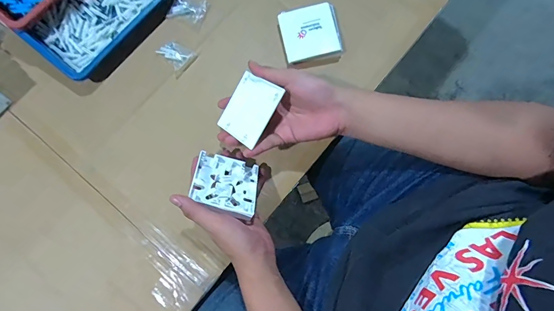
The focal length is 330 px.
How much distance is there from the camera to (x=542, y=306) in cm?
20.2

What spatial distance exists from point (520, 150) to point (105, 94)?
0.577 meters

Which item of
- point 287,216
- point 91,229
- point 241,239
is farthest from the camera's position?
point 287,216

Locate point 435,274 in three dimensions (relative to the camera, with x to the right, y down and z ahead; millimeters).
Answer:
(138, 104, 288)

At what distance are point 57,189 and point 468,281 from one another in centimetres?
54.2

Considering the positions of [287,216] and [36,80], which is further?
[287,216]

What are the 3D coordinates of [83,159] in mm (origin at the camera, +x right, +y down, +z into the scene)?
(-294, 6, 502)

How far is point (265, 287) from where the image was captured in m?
0.378

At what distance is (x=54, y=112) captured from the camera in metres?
0.514

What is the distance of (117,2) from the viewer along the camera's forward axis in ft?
1.736

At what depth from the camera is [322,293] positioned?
39.9cm

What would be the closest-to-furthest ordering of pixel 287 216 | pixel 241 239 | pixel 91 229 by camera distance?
pixel 241 239, pixel 91 229, pixel 287 216

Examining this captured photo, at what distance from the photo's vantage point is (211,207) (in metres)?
0.408

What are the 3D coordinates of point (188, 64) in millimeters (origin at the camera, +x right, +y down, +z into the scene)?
(-143, -147, 532)

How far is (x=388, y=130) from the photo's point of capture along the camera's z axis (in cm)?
40.9

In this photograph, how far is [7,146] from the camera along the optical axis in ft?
1.659

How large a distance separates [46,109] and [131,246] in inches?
10.07

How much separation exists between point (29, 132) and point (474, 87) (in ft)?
4.710

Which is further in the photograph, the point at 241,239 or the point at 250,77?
the point at 250,77

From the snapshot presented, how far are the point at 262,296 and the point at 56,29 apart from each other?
50.3cm

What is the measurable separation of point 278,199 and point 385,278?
20.2 centimetres

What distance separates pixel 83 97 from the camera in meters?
0.522

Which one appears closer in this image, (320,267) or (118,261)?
(320,267)
